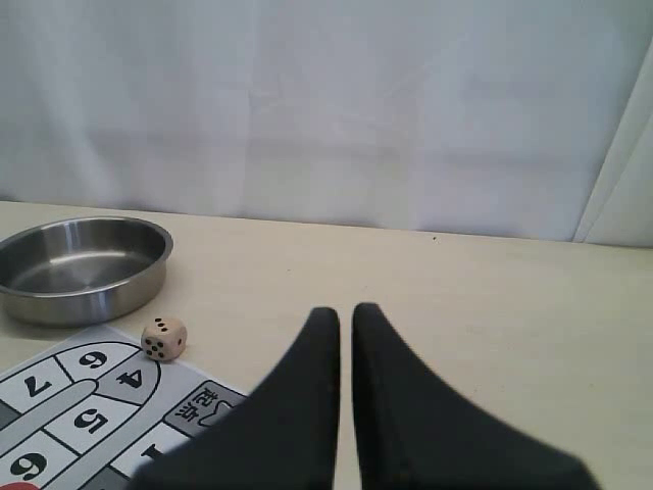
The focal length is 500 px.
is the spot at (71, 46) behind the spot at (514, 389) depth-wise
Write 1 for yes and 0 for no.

1

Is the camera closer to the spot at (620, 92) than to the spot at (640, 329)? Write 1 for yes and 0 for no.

0

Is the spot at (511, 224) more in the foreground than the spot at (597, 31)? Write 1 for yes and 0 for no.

0

